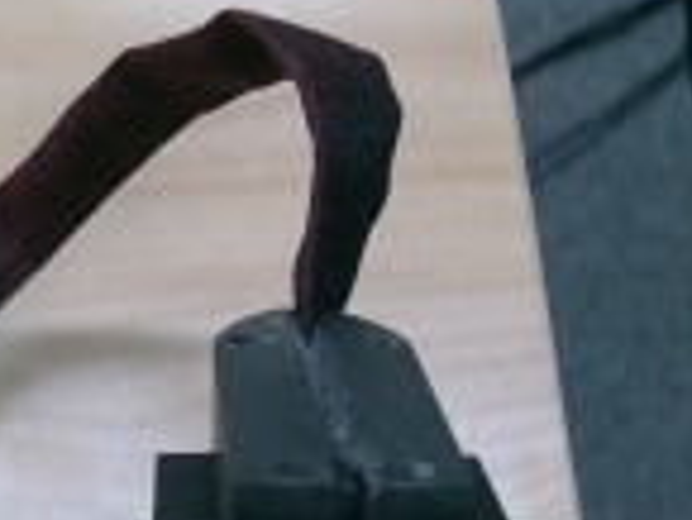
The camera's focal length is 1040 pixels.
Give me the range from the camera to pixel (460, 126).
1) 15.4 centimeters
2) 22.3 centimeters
2
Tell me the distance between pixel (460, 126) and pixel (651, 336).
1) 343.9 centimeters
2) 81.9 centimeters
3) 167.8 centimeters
2
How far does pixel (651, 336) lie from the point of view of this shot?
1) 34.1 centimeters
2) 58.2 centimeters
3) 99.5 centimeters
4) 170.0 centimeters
3
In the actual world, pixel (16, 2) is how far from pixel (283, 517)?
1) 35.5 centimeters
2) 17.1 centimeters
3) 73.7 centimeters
2
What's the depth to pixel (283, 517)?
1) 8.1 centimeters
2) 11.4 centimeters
1
